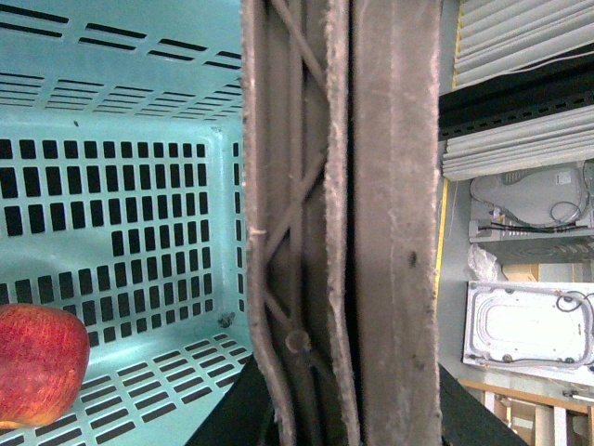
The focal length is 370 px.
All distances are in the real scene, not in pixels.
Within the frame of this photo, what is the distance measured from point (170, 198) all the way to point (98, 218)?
0.06 meters

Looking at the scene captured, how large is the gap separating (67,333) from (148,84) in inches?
6.27

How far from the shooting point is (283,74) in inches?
2.84

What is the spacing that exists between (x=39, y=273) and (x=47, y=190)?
0.195 feet

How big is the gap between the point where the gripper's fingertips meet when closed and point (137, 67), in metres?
0.16

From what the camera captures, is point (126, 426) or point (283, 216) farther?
point (126, 426)

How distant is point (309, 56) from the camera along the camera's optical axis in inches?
2.67

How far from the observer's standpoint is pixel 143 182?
304 mm

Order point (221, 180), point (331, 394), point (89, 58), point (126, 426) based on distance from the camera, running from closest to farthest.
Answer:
point (331, 394) < point (89, 58) < point (126, 426) < point (221, 180)

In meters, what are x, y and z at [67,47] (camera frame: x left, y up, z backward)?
(0.098, 0.076, -0.157)

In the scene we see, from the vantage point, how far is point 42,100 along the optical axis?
0.733 ft

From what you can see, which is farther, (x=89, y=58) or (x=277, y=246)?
(x=89, y=58)

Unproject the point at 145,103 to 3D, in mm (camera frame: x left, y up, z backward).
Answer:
(103, 83, -250)

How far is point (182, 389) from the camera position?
28.6 cm

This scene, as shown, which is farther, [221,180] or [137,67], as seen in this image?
[221,180]

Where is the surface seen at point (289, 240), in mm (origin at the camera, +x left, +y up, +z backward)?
(2, -3, -74)

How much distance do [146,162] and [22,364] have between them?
16.5 cm

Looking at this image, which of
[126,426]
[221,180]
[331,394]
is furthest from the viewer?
[221,180]

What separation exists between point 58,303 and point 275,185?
273 mm

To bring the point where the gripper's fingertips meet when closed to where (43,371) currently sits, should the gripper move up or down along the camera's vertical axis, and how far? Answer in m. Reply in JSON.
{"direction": "down", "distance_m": 0.061}

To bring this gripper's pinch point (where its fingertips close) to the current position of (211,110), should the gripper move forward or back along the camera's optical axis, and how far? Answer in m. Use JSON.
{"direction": "forward", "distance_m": 0.178}

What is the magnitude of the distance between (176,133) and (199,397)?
0.21 meters

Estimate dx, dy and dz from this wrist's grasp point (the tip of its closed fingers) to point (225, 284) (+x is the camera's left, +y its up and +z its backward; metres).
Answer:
(0.079, -0.036, -0.265)

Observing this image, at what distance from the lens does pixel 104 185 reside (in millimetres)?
284

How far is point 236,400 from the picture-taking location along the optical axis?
0.236ft

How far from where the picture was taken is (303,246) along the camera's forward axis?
0.240ft

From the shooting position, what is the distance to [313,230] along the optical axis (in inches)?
2.89
